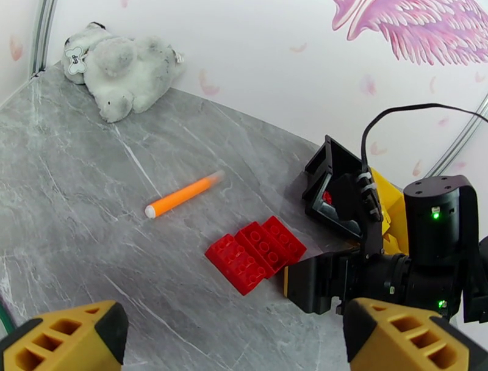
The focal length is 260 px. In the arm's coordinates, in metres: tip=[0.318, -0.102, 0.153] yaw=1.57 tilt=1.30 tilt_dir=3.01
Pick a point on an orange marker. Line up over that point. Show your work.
Orange marker: at (163, 205)
Spot straight below the gripper: (166, 355)
Offset right in the picture ≈ -0.027 m
Offset up in the picture ≈ 0.158 m
Picture right, in the arm's axes = (cos(yaw), sin(yaw)) = (cos(1.57), sin(1.57)) = (0.001, 1.000)
Picture up, in the arm's axes = (-sin(yaw), cos(yaw)) = (-1.000, 0.001)
Move = offset right · picture right + offset up · picture up = -0.027 · (0.001, 1.000) + 0.158 · (-1.000, 0.001) = (-0.158, -0.027) m
Goal = tip + move = (0.318, -0.102) + (-0.158, -0.027) = (0.160, -0.129) m
Distance to move = √((-0.158)² + (-0.027)²) = 0.160 m
Lined up before moving (within 0.02 m)? 0.160 ≥ 0.02, so no
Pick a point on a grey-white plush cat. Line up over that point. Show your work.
Grey-white plush cat: at (125, 72)
Spot straight below the gripper: (166, 355)
Offset right in the picture ≈ -0.142 m
Offset up in the picture ≈ 0.306 m
Picture right, in the arm's axes = (cos(yaw), sin(yaw)) = (cos(1.57), sin(1.57)) = (0.001, 1.000)
Picture up, in the arm's axes = (-sin(yaw), cos(yaw)) = (-1.000, 0.001)
Move = offset right · picture right + offset up · picture up = -0.142 · (0.001, 1.000) + 0.306 · (-1.000, 0.001) = (-0.306, -0.142) m
Goal = tip + move = (0.318, -0.102) + (-0.306, -0.142) = (0.012, -0.244) m
Distance to move = √((-0.306)² + (-0.142)²) = 0.337 m
Lined up before moving (within 0.02 m)? 0.337 ≥ 0.02, so no
